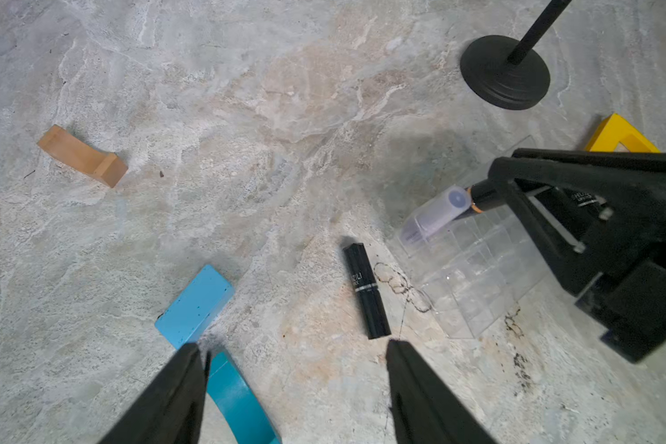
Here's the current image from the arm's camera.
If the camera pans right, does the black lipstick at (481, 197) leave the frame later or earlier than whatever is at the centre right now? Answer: later
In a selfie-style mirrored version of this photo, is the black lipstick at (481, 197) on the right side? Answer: no
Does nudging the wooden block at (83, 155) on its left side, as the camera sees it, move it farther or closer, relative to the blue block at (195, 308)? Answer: closer
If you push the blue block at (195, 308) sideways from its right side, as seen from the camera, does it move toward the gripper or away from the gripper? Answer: away from the gripper
